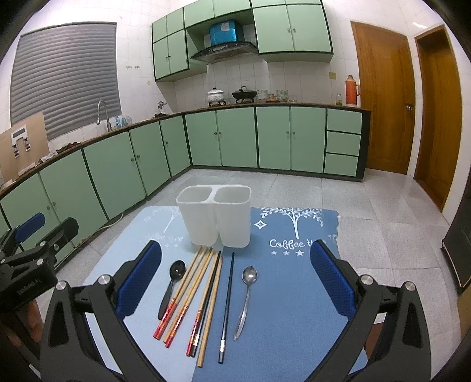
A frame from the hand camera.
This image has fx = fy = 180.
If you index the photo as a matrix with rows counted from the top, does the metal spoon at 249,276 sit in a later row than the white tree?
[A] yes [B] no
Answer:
[A] yes
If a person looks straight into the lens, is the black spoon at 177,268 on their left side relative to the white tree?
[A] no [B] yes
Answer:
[A] no
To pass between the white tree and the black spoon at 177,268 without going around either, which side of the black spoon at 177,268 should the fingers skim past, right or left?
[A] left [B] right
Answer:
[B] right
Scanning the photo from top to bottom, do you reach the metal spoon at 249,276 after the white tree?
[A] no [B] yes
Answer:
[B] yes
